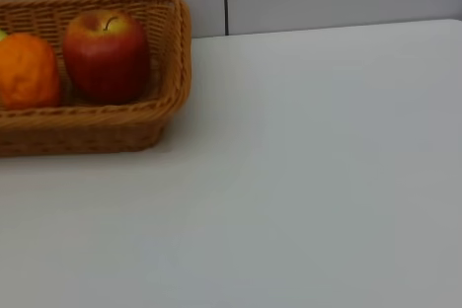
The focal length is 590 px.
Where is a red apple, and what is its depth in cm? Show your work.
Position in the image: (105, 43)
Opposite edges: (66, 62), (148, 52)
Apparent size = √((148 − 66)² + (62 − 52)²) = 83 px
Actual size ≈ 7.6 cm
Depth = focal length × actual size / apparent size = 590 × 7.6 / 83 = 54.0 cm
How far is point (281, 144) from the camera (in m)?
0.55
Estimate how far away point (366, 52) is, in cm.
64.1
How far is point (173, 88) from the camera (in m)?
0.52
